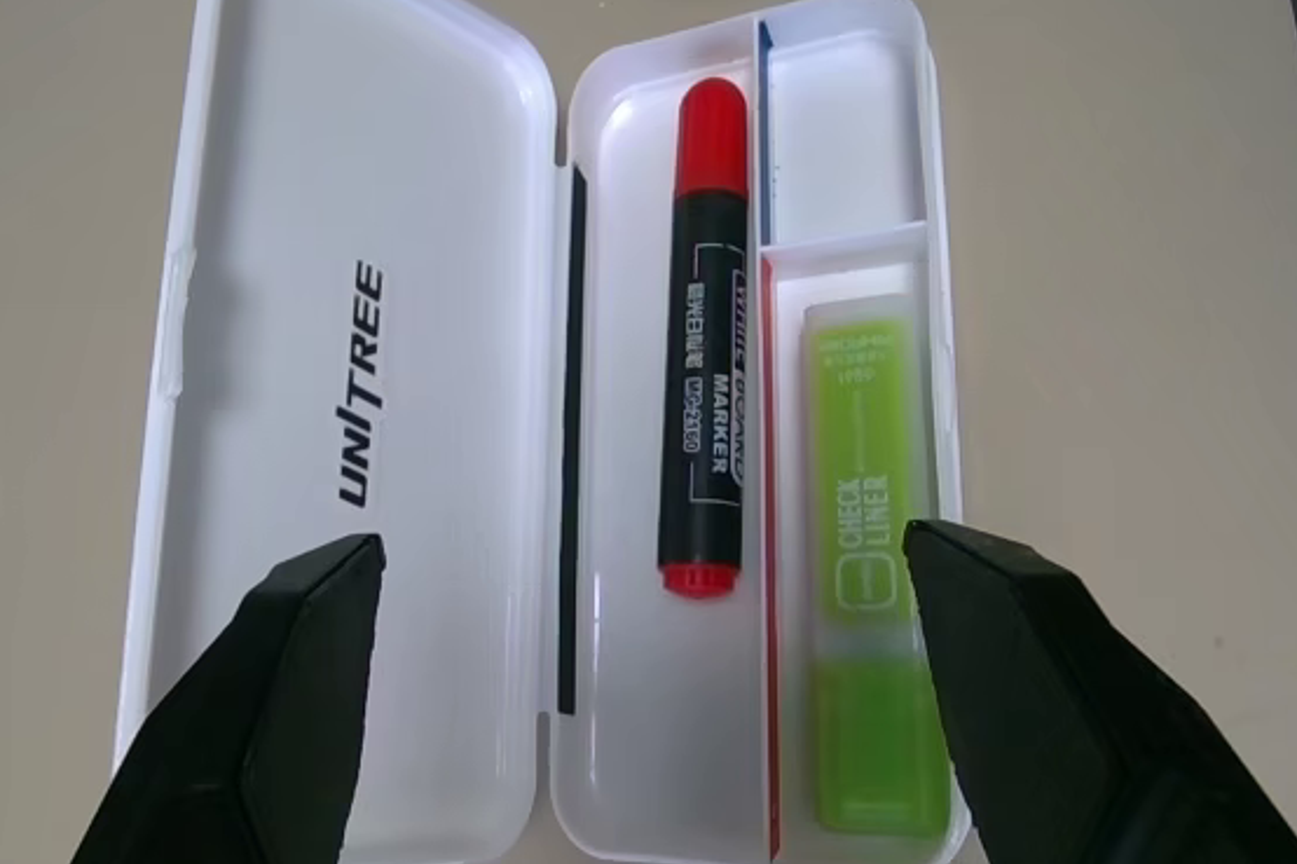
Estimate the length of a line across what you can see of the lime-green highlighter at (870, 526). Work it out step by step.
Actual span ≈ 11.1 cm
Edge pixels: (860, 301), (884, 834)
Span in pixels = √((884 − 860)² + (834 − 301)²) = 534 px
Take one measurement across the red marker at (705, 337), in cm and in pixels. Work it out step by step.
Actual span ≈ 1.7 cm
Edge pixels: (667, 337), (745, 339)
Span in pixels = √((745 − 667)² + (339 − 337)²) = 78 px
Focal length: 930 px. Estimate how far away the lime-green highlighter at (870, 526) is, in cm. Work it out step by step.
Depth = focal length × actual span / span in pixels = 930 × 11.1 / 534 = 19.3 cm
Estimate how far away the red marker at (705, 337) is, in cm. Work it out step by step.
Depth = focal length × actual span / span in pixels = 930 × 1.7 / 78 = 20.3 cm
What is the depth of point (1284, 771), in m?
0.16
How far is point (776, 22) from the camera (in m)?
0.22
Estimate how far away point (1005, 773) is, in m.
0.09
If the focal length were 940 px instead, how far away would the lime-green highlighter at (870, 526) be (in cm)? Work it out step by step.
Depth = focal length × actual span / span in pixels = 940 × 11.1 / 534 = 19.5 cm
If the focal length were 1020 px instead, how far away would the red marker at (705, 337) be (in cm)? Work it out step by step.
Depth = focal length × actual span / span in pixels = 1020 × 1.7 / 78 = 22.2 cm
